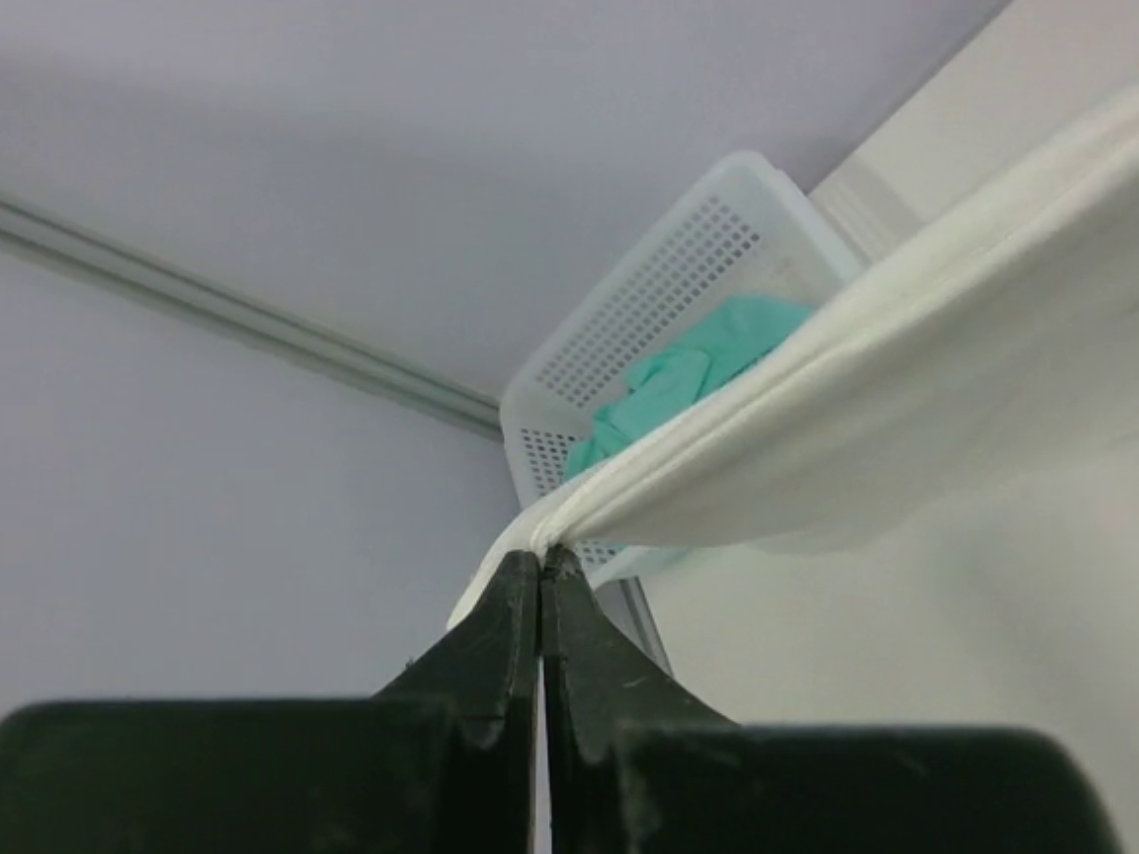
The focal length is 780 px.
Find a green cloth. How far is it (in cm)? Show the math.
Position in the image: (687, 372)
Opposite edges: (568, 454), (784, 301)
Span in the image = √((784 - 568)² + (454 - 301)²) = 265 px
Physical span ≈ 25.7 cm
Distance from the camera = focal length · physical span / span in the image = 780 · 25.7 / 265 = 75.6 cm
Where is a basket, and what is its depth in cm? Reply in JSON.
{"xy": [667, 291], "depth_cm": 73.6}
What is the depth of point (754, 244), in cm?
70.1
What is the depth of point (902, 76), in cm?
65.8
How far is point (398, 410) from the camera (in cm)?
76.4
